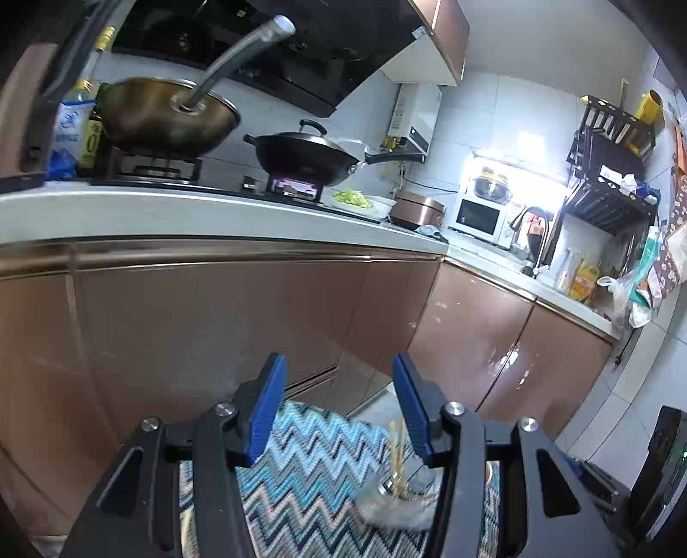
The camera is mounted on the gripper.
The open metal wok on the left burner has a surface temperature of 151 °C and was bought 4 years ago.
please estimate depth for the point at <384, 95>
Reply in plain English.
117.1 cm or so.
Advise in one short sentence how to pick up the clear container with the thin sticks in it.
Grip it gently by its sides and keep it upright so the sticks don't fall out.
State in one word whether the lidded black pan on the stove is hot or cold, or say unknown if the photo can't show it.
Unknown
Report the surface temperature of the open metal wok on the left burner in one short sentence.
The wok's surface temperature is 151 °C.
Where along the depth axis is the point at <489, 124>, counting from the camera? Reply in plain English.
Around 127.9 cm.
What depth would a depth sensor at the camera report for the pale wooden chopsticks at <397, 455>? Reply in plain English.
Close to 24.9 cm.
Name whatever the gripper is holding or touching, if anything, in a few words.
Nothing, the jaws look empty
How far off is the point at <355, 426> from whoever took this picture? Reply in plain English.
The camera is 44.6 cm from the point at <355, 426>.
